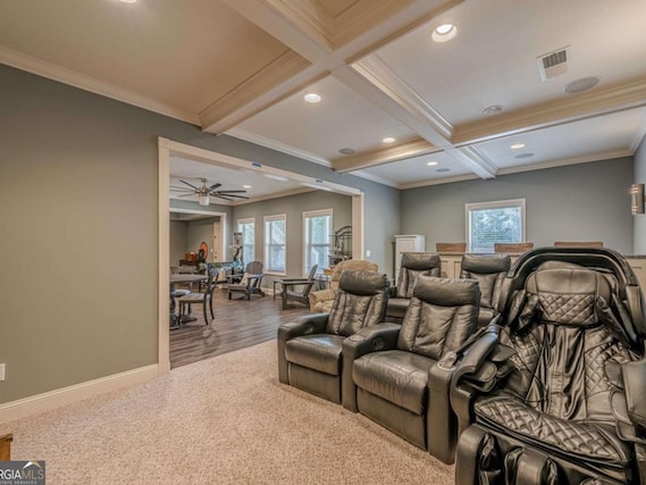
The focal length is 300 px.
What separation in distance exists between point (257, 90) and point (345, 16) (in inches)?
43.2

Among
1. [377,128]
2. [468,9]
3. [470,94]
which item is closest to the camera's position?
[468,9]

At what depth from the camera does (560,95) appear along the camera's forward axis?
119 inches

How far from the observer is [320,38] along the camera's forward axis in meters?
2.09

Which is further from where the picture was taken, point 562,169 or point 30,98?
point 562,169

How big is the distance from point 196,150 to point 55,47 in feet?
4.55

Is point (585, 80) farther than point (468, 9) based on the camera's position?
Yes

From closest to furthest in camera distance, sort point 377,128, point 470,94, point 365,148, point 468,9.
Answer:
point 468,9, point 470,94, point 377,128, point 365,148

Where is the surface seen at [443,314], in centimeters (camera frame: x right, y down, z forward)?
(101, 59, 243)

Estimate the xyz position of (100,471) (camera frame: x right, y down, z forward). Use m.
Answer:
(-1.34, 1.39, 1.87)

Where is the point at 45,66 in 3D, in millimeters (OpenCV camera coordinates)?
(-2347, -1498, 2643)

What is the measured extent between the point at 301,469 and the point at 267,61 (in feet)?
10.1

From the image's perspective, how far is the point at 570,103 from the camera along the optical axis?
307cm

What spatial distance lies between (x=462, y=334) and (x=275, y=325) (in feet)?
12.3

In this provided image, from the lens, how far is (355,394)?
95.3 inches

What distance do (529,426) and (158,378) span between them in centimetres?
333

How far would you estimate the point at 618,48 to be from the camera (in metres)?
2.28

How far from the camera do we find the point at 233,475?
1805mm

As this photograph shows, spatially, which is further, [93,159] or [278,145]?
[278,145]

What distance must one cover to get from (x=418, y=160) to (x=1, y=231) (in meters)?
5.17

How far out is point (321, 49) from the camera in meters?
2.15

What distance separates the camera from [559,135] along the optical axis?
3.98 m

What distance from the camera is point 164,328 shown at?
3.33m
